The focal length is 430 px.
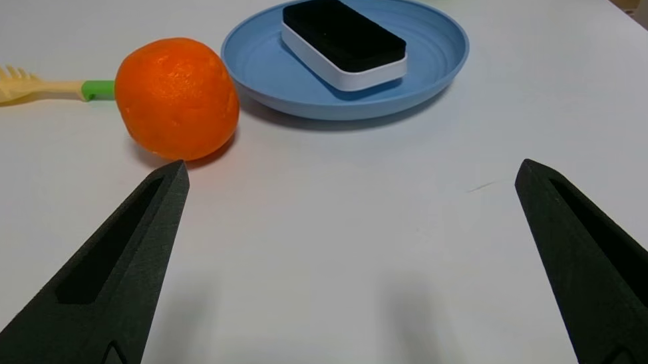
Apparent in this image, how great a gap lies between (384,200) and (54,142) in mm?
248

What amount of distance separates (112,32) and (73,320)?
47.7 centimetres

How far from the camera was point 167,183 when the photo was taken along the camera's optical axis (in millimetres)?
105

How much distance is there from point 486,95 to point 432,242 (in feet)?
0.52

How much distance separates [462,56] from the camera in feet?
1.10

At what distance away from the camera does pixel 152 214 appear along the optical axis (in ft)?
0.31

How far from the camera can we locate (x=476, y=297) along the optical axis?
0.682ft

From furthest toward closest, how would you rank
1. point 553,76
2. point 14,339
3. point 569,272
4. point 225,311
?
1. point 553,76
2. point 225,311
3. point 569,272
4. point 14,339

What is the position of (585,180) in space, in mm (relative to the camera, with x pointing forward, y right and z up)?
(265, 159, 1)

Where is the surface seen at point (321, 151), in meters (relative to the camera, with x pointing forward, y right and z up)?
(0.296, -0.002, 0.021)

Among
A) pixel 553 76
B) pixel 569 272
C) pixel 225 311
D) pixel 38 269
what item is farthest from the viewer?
pixel 553 76

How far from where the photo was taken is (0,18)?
513mm

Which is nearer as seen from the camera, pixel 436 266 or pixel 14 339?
pixel 14 339

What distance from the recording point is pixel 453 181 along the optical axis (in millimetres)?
269

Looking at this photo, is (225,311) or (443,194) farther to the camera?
(443,194)

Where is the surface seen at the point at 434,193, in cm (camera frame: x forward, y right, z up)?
(26.1, 6.6, -0.7)

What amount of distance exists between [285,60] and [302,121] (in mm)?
89

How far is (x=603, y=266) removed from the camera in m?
0.08

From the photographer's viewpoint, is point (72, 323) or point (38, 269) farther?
point (38, 269)

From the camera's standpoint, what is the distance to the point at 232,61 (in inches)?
13.97

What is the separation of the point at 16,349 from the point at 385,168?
236 millimetres

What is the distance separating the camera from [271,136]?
310mm

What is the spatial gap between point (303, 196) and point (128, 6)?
15.89 inches
